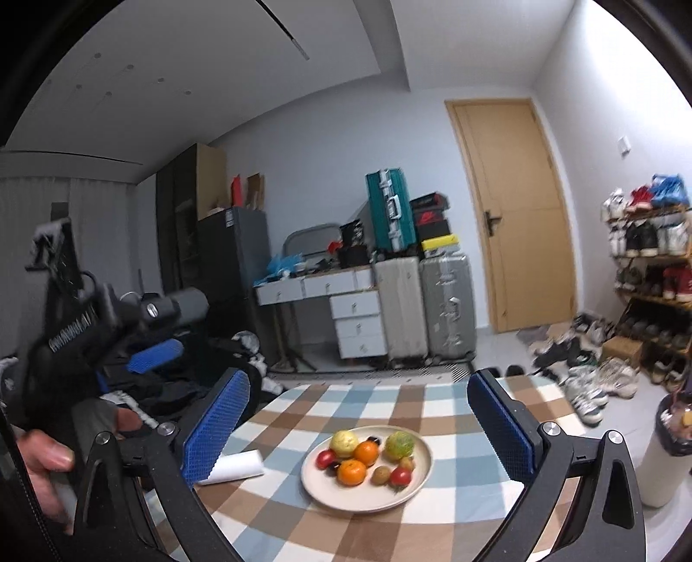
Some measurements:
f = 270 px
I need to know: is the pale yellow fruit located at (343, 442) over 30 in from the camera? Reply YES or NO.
NO.
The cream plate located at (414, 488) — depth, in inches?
12.0 in.
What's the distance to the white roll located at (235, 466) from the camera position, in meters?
0.361 m.
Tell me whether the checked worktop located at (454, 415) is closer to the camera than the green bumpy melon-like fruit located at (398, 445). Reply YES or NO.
NO.
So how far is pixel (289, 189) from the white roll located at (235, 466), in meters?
2.846 m.
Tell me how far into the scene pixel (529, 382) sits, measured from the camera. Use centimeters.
53.2 cm.
